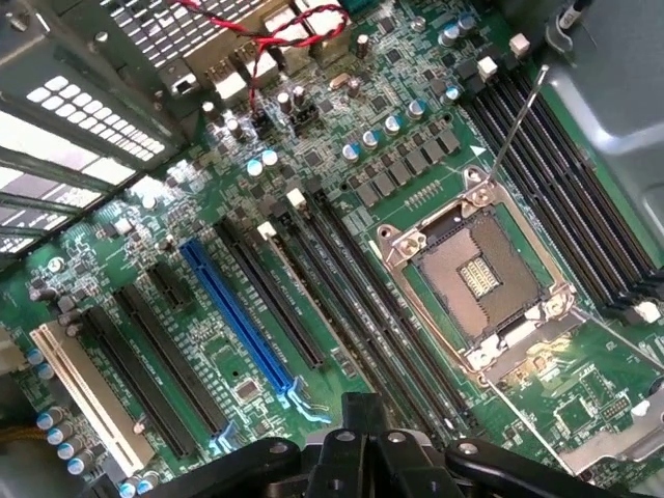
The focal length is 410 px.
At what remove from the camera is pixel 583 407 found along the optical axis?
0.220 meters

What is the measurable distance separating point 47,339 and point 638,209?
1.022ft

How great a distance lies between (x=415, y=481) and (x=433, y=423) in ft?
0.469

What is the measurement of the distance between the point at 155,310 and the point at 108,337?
25 mm

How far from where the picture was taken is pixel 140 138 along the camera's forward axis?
17.9 centimetres

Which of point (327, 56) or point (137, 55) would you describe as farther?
point (327, 56)

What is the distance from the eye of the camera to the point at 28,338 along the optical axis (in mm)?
211

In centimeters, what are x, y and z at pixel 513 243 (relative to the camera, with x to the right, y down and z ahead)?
(9.8, -0.6, 21.8)

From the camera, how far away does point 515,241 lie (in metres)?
0.219

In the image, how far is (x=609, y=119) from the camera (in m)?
0.205

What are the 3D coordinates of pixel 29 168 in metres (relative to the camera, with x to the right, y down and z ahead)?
(-0.113, -0.032, 0.151)

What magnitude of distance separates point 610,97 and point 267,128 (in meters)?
0.170

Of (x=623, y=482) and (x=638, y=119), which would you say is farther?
(x=623, y=482)

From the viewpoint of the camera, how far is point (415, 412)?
0.213 m

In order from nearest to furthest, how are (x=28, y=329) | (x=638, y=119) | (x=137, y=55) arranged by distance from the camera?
(x=137, y=55)
(x=638, y=119)
(x=28, y=329)

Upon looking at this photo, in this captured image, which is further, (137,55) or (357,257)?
(357,257)

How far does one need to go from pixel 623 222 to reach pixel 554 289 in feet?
0.167

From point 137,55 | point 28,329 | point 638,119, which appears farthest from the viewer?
point 28,329

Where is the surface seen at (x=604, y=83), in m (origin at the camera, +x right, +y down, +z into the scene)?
(0.132, -0.082, 0.195)

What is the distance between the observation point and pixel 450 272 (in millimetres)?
216

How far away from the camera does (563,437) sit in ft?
0.719

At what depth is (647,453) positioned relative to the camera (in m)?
0.154
